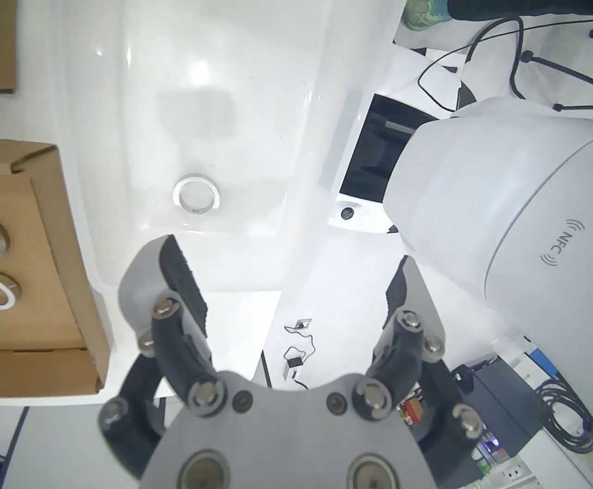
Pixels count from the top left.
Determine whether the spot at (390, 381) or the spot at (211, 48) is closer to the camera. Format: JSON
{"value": "spot at (390, 381)"}
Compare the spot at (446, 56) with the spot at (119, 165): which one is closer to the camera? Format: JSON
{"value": "spot at (119, 165)"}
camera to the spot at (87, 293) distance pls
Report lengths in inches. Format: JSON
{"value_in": 10.4}
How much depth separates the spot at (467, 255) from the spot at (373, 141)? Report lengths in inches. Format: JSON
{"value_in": 18.1}
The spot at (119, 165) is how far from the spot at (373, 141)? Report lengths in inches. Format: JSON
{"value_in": 26.9}
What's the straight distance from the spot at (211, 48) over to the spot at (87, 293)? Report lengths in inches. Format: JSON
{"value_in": 12.1}
